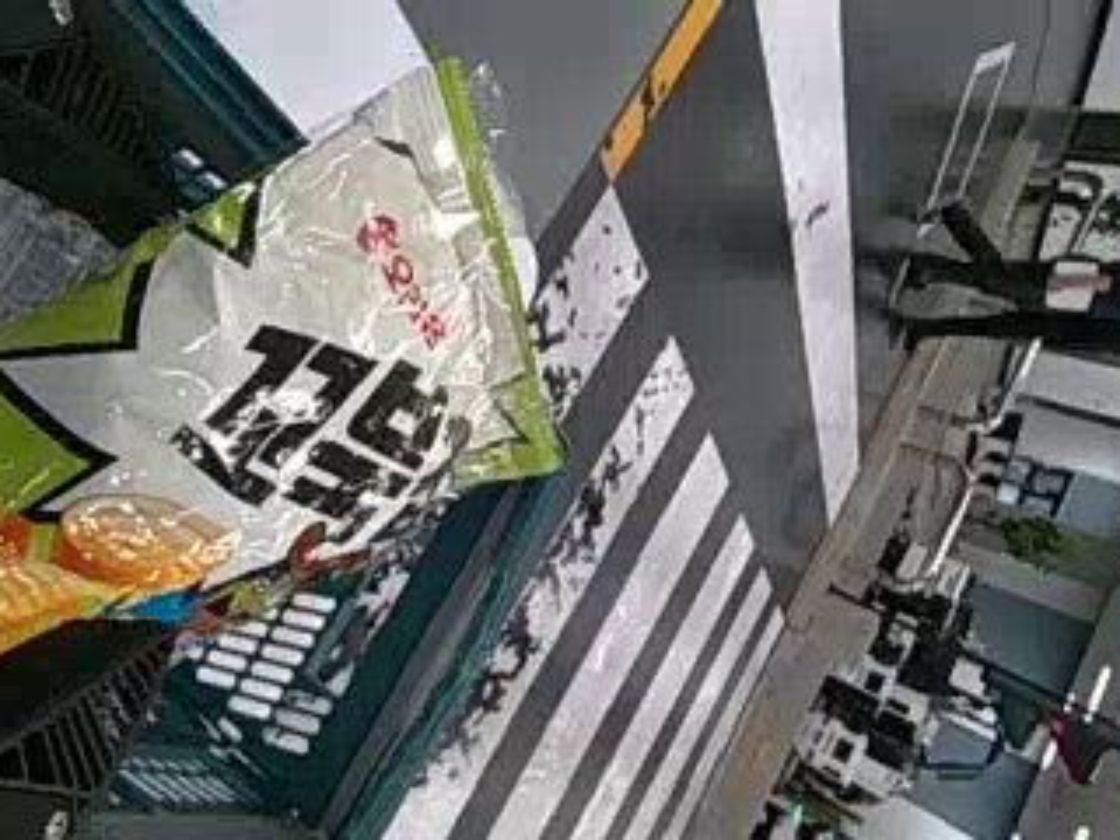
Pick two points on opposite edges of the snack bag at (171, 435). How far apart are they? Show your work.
Physical size ≈ 8.4 cm
Opposite edges: (98, 281), (240, 578)
Size in pixels = √((240 - 98)² + (578 - 281)²) = 329 px
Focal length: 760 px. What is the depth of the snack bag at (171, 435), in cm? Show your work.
Distance from the camera = focal length × physical size / size in pixels = 760 × 8.4 / 329 = 19.4 cm
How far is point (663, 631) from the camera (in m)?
3.533
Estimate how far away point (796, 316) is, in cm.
349.2
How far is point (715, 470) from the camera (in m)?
3.322
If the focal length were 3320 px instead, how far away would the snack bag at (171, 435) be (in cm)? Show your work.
Distance from the camera = focal length × physical size / size in pixels = 3320 × 8.4 / 329 = 84.8 cm
